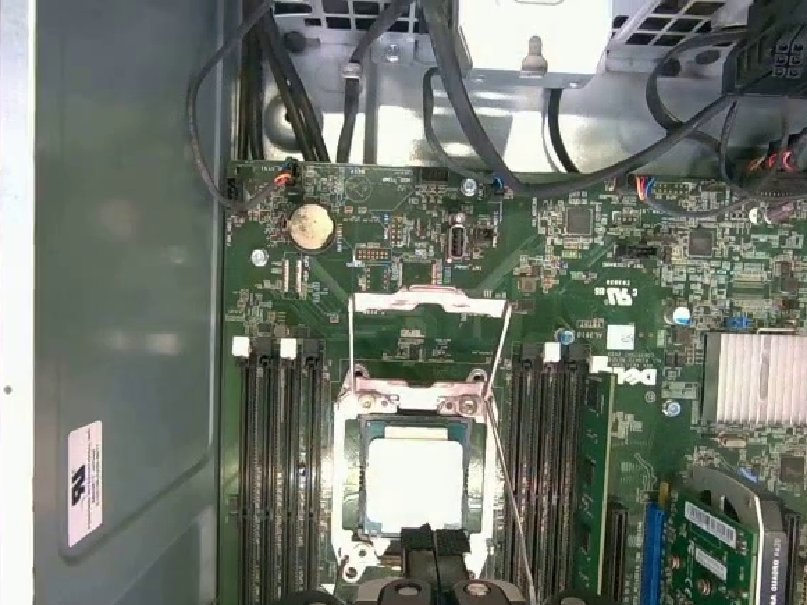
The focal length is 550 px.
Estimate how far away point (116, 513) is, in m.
0.17
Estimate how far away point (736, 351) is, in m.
0.25
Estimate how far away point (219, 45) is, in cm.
24.0
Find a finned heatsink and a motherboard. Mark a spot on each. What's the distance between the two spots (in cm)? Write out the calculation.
Finned heatsink: at (757, 376), depth ≈ 25.4 cm
Motherboard: at (585, 372), depth ≈ 25.2 cm
Gap across the image ≈ 8.2 cm
Depth gap = 25.4 - 25.2 = 0.2 cm
Total distance = √(gap across the image² + depth gap²) = √(8.2² + 0.2²) = 8.2 cm
